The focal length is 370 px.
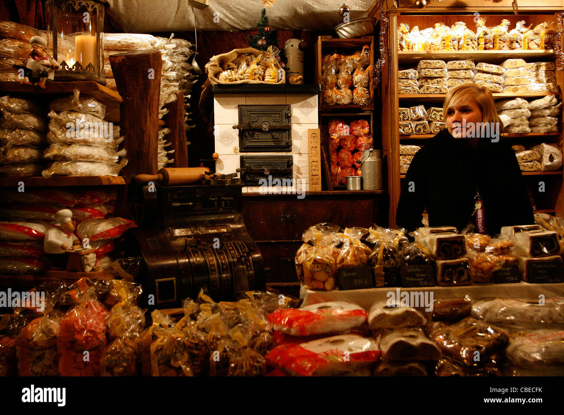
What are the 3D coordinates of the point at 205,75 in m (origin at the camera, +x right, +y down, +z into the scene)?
(-0.83, -1.43, 4.04)

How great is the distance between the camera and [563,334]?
99 centimetres

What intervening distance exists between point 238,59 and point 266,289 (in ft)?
8.17

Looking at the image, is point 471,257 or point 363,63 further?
point 363,63

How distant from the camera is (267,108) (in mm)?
3547

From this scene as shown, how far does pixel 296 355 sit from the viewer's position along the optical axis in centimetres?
93

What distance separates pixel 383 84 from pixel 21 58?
2987mm

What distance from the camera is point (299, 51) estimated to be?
3.80 m

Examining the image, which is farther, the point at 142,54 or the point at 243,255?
the point at 142,54

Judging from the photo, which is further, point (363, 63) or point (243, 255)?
point (363, 63)

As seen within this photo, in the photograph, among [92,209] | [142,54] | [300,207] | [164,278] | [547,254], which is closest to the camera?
[547,254]

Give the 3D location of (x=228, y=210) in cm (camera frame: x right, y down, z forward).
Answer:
(-29, 2, 205)

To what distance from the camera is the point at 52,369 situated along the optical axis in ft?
3.58

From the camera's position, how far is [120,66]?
2.32 m

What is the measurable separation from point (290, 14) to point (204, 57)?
1.02 meters

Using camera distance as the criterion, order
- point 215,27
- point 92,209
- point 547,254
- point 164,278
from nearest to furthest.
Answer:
point 547,254 < point 164,278 < point 92,209 < point 215,27

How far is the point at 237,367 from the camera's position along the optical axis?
0.98m

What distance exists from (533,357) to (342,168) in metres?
3.02

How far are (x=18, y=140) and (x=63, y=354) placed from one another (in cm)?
120

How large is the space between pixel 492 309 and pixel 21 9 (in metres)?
3.34

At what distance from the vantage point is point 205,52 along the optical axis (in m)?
4.05

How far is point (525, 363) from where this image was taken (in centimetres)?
94

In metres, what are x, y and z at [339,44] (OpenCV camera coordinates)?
(0.59, -1.65, 3.79)
